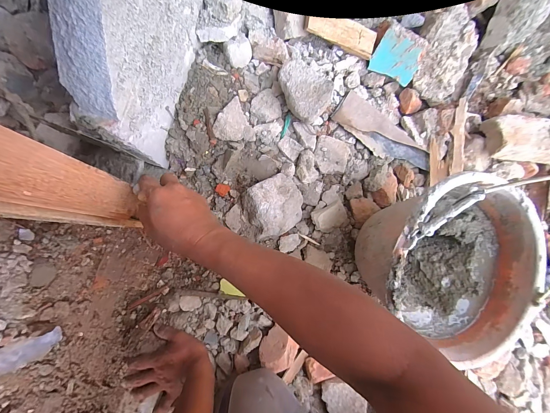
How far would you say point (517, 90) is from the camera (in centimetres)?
63.8

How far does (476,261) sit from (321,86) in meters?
0.404

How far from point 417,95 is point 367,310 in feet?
1.897

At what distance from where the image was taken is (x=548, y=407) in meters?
0.652

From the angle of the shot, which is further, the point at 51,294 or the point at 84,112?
the point at 51,294

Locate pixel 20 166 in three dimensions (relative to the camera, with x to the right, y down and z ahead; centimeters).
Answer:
(-20.0, -3.1, 20.5)

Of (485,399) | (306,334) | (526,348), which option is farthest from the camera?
(526,348)

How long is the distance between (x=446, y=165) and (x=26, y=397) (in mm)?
956

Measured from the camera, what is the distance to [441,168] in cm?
58.5

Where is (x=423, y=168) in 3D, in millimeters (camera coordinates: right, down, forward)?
(343, -87, 604)

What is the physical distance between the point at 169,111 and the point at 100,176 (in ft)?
0.708

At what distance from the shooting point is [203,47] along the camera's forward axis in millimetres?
513

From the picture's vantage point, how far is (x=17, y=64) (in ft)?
1.661

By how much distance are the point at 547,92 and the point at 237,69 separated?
729mm

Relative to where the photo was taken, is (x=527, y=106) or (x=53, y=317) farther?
(x=527, y=106)

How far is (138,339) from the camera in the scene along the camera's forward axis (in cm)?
48.9

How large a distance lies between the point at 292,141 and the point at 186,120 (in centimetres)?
20.9

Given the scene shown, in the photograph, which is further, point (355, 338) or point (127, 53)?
point (127, 53)

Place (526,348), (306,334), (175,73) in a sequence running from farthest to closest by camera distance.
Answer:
(526,348) > (175,73) > (306,334)

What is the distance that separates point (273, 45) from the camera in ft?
1.763

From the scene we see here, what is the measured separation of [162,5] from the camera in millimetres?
359

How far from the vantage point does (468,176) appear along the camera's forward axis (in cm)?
37.7

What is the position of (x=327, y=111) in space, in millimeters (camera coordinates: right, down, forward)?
(112, -205, 560)
